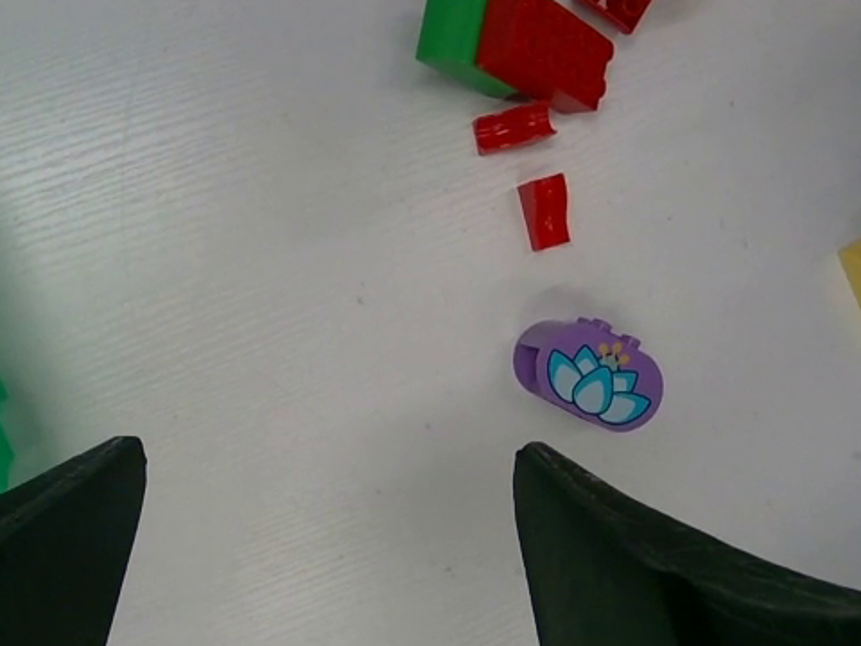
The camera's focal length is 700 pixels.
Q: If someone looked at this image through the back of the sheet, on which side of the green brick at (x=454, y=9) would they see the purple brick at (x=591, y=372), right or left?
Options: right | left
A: left
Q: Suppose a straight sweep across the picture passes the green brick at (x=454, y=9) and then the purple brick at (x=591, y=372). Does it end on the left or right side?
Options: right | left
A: right
